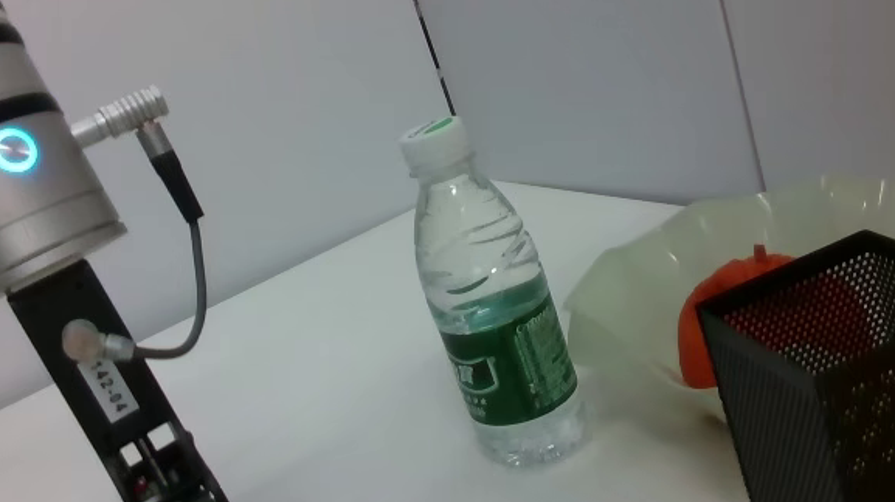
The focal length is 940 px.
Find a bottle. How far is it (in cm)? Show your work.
Location: (495, 313)
Endpoints: (428, 125), (546, 461)
Apparent size = sqrt((546 - 428)^2 + (461 - 125)^2) = 356 px
Real size ≈ 17.7 cm
Distance = focal length * real size / apparent size = 940 * 17.7 / 356 = 46.7 cm
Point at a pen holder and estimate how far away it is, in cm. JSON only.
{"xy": [830, 422], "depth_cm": 27.7}
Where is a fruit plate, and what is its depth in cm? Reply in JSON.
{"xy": [644, 282], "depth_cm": 54.1}
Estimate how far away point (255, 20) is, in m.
0.90
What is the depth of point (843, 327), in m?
0.35
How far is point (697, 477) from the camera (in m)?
0.43
